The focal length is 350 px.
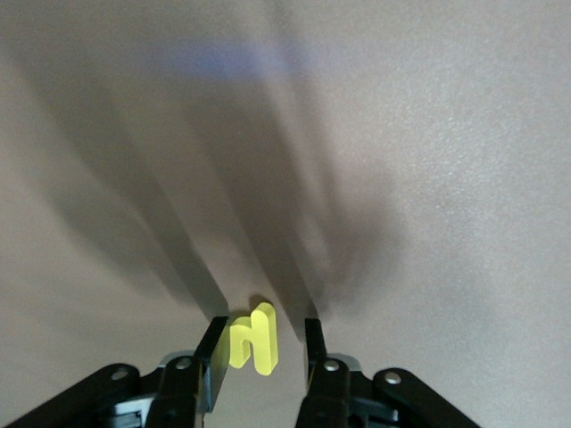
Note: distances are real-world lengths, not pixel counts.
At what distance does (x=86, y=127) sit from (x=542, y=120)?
154 mm

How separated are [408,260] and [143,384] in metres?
0.103

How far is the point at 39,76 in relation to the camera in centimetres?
12.1

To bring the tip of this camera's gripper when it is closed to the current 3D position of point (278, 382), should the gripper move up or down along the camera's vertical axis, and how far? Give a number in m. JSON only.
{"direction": "down", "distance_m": 0.023}

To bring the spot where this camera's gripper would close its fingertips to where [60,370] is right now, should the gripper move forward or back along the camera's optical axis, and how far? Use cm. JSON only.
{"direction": "forward", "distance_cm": 3.8}

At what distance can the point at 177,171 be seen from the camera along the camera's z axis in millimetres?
130

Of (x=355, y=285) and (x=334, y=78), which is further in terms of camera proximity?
(x=355, y=285)

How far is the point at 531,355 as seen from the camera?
0.481ft

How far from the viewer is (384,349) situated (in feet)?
0.516

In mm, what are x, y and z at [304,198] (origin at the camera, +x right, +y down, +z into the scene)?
(6, -7, 128)

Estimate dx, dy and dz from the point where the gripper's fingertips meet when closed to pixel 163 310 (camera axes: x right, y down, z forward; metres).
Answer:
(-0.050, -0.017, 0.002)

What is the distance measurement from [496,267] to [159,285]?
14.1 centimetres

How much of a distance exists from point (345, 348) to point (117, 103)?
139 millimetres

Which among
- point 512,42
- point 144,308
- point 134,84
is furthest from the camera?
point 144,308

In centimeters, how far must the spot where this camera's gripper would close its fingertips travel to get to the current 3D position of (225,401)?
5.6

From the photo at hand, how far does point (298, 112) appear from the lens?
114 millimetres

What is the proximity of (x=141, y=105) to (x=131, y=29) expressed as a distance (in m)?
0.024

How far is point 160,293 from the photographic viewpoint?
0.161 meters

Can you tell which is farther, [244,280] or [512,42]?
[244,280]

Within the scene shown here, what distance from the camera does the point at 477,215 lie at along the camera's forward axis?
0.121 metres

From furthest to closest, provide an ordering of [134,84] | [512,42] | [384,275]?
[384,275] > [134,84] > [512,42]

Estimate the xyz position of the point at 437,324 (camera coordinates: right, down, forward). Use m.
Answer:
(0.063, 0.045, 0.146)

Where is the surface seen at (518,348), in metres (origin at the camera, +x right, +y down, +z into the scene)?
(0.098, 0.056, 0.146)

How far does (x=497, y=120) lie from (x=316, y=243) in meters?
0.074

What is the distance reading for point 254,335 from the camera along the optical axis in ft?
0.503

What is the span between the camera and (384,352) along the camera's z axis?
158 mm

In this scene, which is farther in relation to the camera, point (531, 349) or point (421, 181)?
point (531, 349)
